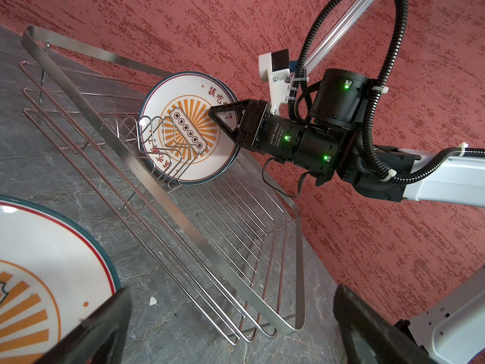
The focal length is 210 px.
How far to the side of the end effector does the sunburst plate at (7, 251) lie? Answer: 174 mm to the left
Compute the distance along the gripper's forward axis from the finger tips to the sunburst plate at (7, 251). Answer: 59 mm
